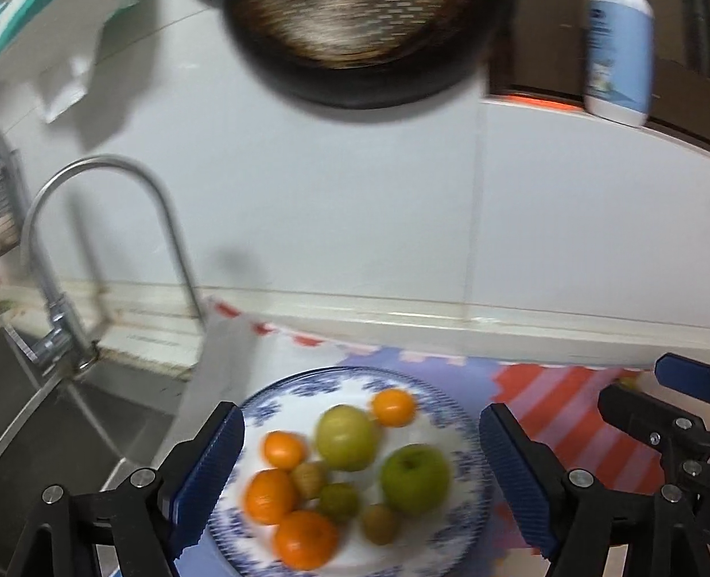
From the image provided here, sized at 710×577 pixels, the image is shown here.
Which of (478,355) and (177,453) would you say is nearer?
(177,453)

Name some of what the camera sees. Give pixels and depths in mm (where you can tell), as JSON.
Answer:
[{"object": "blue-patterned white plate", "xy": [307, 388], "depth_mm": 307}, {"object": "larger yellow-green fruit", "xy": [345, 437], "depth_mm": 228}, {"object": "dark pan", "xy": [359, 20], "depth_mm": 182}, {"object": "steel sink", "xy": [22, 440]}, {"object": "green apple", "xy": [415, 477], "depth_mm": 192}, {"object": "blue-and-white bottle", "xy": [619, 38]}]

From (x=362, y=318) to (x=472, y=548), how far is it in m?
0.229

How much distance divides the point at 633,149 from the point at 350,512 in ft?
1.163

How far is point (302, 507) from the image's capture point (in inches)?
8.05

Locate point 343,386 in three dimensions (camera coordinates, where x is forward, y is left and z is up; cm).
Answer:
(30.8, 1.0, -8.8)

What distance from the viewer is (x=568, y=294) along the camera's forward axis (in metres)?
0.293

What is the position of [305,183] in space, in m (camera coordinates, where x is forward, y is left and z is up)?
(0.297, 0.044, 0.092)

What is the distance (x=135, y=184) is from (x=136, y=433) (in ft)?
0.889

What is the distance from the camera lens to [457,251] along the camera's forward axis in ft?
0.985

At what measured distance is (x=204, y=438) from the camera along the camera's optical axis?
85mm

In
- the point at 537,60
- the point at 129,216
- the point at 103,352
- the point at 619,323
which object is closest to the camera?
the point at 537,60

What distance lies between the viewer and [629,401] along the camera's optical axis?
99 millimetres

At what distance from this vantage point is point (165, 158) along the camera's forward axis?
12.12 inches

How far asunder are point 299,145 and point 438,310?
0.198 metres

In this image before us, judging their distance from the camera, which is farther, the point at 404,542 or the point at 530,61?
the point at 530,61

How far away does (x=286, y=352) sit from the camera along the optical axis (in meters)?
0.335

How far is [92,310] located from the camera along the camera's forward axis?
0.443 metres
